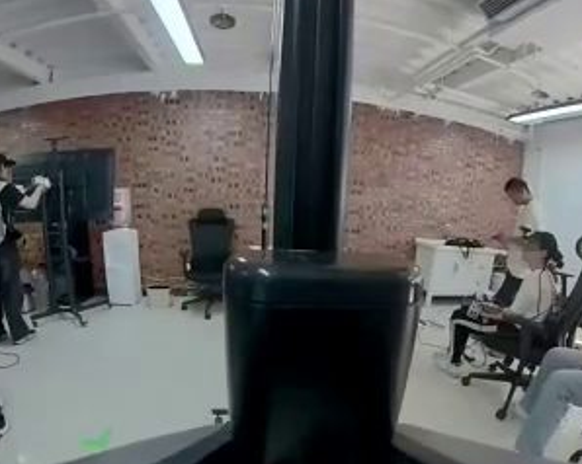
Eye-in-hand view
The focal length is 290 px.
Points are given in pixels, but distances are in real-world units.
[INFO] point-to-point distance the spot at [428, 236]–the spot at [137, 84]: 13 ft
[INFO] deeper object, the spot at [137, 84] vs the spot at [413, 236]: the spot at [413, 236]
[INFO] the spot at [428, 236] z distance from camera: 12 ft
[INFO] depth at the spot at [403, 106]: 11 ft
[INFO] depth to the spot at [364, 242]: 12 ft
